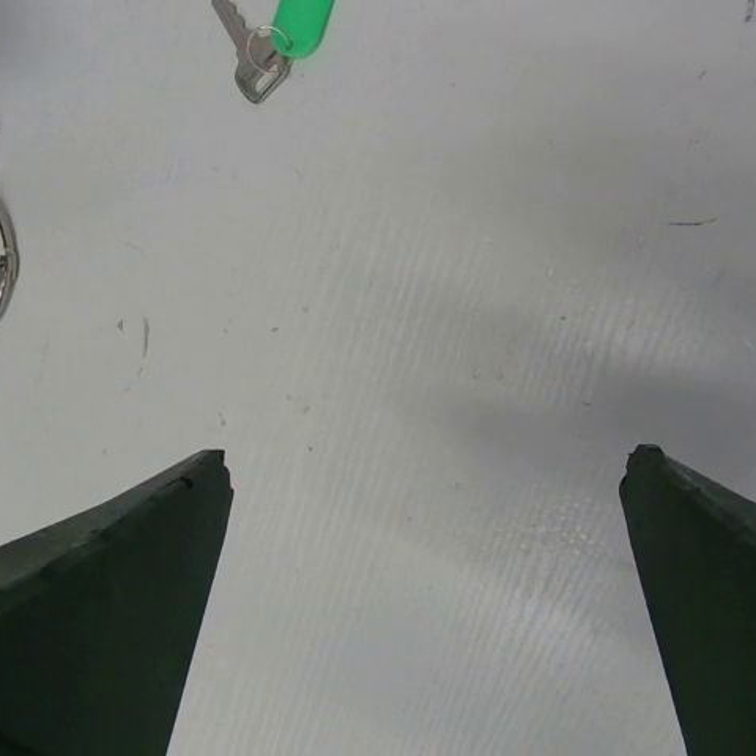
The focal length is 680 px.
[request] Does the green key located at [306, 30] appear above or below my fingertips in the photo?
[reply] above
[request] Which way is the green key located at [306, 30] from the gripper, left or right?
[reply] left
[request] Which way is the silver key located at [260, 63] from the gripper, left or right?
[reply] left
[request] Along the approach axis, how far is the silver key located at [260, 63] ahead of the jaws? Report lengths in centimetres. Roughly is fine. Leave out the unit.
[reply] 19
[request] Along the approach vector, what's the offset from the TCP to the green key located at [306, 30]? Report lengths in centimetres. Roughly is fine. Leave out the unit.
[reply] 19
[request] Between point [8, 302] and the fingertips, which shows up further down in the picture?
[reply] the fingertips
